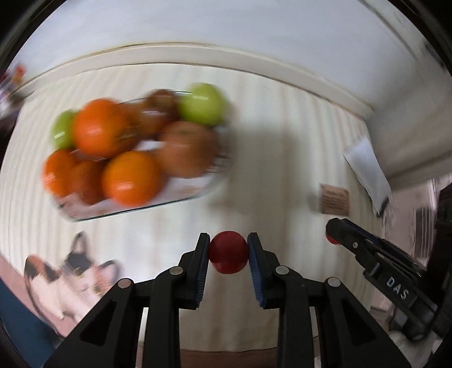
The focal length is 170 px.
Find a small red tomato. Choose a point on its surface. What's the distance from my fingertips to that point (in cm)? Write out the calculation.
Where the fingertips would meet: at (226, 237), depth ≈ 13.1 cm
Small red tomato: at (228, 249), depth ≈ 10.9 cm
Ahead = object depth - fingertip depth = 10.9 - 13.1 = -2.2 cm
Right of the fingertips ≈ 0.1 cm
Down from the fingertips ≈ 0.3 cm
Straight-line distance = √(ahead² + right² + down²) = √((-2.2)² + 0.1² + 0.3²) = 2.2 cm
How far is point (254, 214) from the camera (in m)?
0.228
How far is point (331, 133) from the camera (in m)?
0.289
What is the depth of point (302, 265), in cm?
22.6
